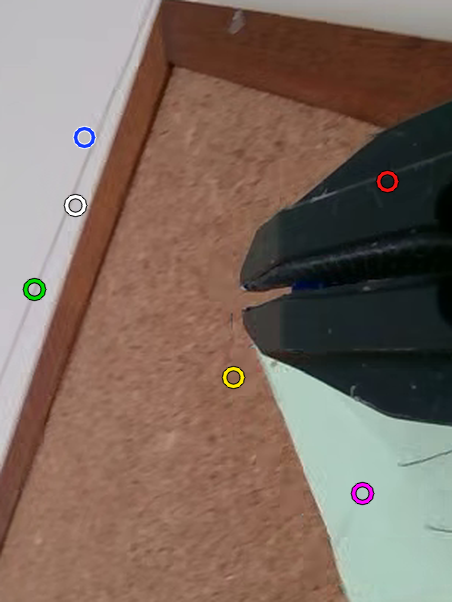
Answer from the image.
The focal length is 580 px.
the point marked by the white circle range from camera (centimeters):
24.3
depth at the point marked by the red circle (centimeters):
6.7
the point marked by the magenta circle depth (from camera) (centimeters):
11.7
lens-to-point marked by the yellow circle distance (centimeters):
14.9
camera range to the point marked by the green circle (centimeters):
26.0
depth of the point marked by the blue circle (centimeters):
24.5
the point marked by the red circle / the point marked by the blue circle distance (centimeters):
20.1
